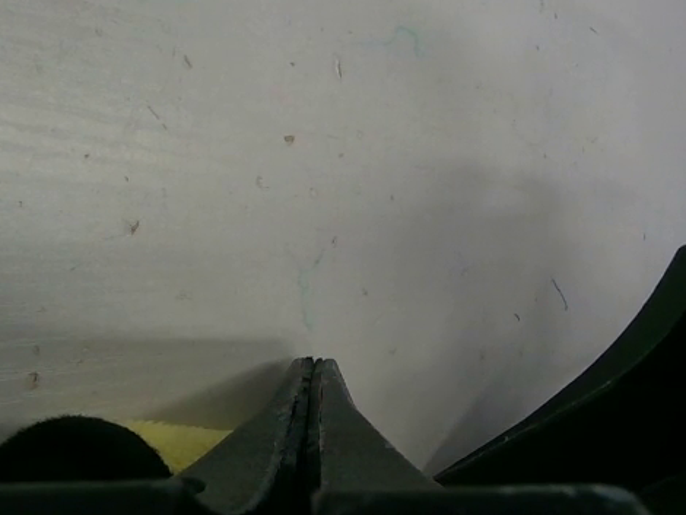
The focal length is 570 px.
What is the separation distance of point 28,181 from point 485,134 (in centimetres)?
16.8

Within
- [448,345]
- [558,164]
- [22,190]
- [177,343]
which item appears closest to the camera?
[22,190]

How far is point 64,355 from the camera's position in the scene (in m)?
0.11

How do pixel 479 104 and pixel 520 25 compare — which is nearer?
pixel 479 104

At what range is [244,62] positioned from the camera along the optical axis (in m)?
0.14

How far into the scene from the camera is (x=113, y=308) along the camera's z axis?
118 mm

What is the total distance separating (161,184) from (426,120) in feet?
0.34

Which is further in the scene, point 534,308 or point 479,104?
point 534,308

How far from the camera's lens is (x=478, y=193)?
221mm

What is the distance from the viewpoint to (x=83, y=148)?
114 millimetres

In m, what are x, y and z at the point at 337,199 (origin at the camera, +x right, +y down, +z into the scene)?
(-0.001, -0.017, 0.166)

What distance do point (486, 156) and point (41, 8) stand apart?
6.43 inches

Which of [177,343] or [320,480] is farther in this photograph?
[177,343]

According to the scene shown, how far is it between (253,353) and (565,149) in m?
0.20

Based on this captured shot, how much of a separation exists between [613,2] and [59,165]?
327 millimetres

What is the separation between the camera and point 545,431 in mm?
179

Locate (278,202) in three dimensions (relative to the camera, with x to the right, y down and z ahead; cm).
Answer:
(-1.7, -1.4, 15.0)

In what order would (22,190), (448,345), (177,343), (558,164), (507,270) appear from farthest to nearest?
(558,164)
(507,270)
(448,345)
(177,343)
(22,190)

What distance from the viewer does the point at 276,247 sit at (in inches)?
5.89

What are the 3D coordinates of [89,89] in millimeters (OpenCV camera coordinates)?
(-51, -34, 115)

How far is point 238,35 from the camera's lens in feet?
0.46

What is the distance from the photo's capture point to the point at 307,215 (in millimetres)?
157

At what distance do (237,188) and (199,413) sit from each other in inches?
2.15
